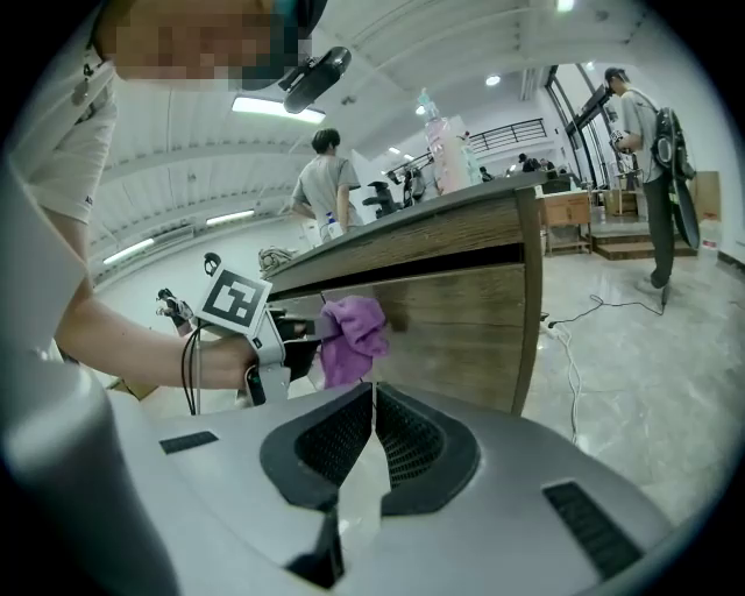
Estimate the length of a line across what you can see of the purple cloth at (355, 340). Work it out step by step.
Real size ≈ 9.1 cm
Endpoints: (323, 344), (382, 337)
Size in pixels = √((382 − 323)² + (344 − 337)²) = 59 px
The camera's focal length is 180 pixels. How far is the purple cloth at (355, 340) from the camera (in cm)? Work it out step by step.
Depth = focal length × real size / size in pixels = 180 × 9.1 / 59 = 27.8 cm
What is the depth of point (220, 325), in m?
0.14
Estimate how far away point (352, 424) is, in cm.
8.2
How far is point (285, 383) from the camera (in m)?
0.18
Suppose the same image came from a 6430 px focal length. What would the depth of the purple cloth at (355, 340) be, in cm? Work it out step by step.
Depth = focal length × real size / size in pixels = 6430 × 9.1 / 59 = 991.7 cm
